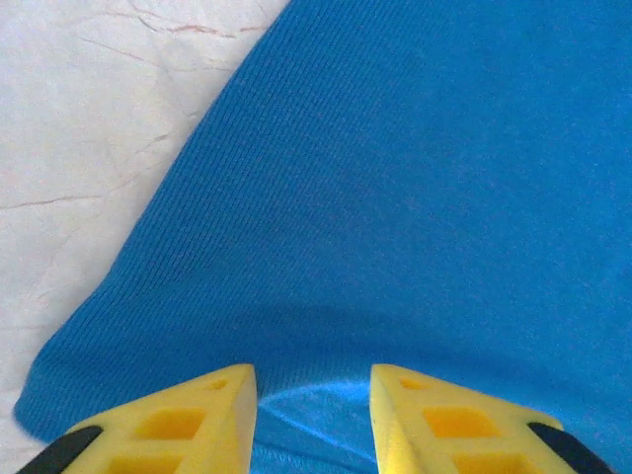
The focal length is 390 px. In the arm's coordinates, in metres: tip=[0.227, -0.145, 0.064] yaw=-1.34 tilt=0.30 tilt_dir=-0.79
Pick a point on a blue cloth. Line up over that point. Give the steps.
Blue cloth: at (400, 190)
Going straight down, the gripper lands at: (280, 305)
Error right in the image ≈ 0.044 m
Error up in the image ≈ 0.038 m
Image right, in the arm's axes = (cos(yaw), sin(yaw)) = (cos(-1.34), sin(-1.34)) = (0.229, -0.973)
Image up, in the arm's axes = (-sin(yaw), cos(yaw)) = (0.973, 0.229)
Move = error right × image right + error up × image up = 0.044 × (0.229, -0.973) + 0.038 × (0.973, 0.229) = (0.047, -0.034) m
Goal = tip + move = (0.227, -0.145) + (0.047, -0.034) = (0.274, -0.179) m
Length of the move = √(0.047² + (-0.034)²) = 0.058 m
Lined up already (within 0.02 m)? 0.058 ≥ 0.02, so no
